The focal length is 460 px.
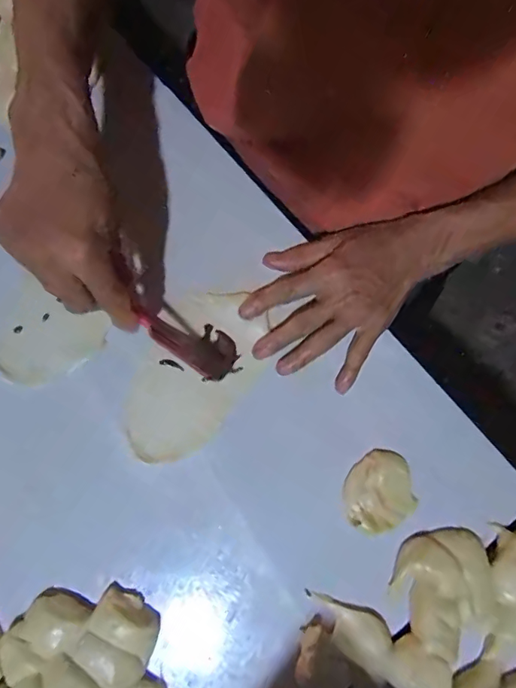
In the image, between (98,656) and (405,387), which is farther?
(405,387)

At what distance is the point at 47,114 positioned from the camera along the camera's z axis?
0.942 ft

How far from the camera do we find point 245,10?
0.341 m

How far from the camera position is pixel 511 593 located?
1.131ft

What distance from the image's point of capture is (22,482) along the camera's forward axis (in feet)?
1.343

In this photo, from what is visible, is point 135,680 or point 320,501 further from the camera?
point 320,501

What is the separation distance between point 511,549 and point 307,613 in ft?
0.547

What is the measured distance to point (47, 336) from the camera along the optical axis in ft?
1.313

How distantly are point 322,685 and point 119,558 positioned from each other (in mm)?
198

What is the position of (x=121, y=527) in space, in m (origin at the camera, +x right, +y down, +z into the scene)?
(-0.127, 0.170, 0.425)

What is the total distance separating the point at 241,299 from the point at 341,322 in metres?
0.088

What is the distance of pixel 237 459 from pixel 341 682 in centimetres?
19.5

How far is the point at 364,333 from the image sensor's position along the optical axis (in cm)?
38.0

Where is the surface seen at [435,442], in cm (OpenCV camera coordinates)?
(15.2, 8.4, 39.2)

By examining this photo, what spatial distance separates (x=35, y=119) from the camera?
289 mm

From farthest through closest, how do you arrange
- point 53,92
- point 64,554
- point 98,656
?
point 64,554, point 98,656, point 53,92

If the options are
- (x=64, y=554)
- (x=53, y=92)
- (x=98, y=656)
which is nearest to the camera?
(x=53, y=92)

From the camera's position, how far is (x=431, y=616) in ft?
1.148

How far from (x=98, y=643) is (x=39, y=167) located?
0.340 m

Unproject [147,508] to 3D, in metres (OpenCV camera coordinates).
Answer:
(-0.105, 0.156, 0.434)

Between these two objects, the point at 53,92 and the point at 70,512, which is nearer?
the point at 53,92

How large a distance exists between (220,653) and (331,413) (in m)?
0.220

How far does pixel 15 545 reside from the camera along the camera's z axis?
1.295 feet
